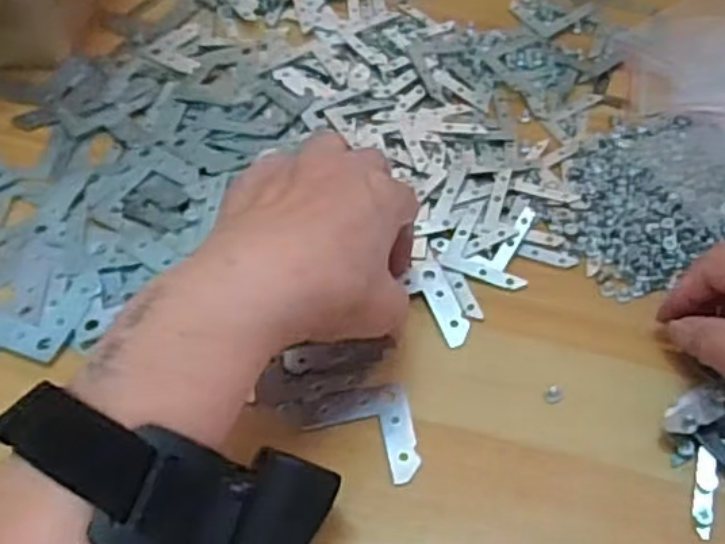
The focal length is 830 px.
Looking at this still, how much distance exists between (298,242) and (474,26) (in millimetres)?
284

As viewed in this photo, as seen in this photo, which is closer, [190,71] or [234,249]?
[234,249]

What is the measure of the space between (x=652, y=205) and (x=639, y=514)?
0.543 feet

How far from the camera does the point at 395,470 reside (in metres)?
0.348

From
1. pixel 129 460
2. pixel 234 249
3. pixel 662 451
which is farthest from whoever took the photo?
pixel 662 451

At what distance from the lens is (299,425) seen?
36.4 cm

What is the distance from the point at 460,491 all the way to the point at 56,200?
0.839ft

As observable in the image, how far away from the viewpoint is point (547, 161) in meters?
0.446

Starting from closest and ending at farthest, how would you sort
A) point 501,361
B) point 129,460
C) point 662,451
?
point 129,460 < point 662,451 < point 501,361

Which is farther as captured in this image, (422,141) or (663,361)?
(422,141)

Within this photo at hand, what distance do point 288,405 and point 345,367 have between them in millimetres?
29

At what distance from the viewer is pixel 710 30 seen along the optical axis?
0.496 m

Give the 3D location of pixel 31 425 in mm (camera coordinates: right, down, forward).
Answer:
(-96, 45, 275)

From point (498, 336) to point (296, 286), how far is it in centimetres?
12.8

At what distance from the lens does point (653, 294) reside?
1.266 feet

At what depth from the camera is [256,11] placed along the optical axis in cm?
54.8

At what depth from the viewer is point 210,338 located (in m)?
0.276

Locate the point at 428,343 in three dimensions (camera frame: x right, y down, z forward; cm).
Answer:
(3.1, 3.3, 38.4)

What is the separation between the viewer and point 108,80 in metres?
0.515

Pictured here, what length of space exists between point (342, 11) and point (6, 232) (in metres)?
0.238

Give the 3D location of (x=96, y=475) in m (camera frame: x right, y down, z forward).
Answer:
(-0.074, 0.058, 0.262)

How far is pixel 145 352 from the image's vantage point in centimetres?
27.6

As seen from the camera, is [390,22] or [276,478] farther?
[390,22]
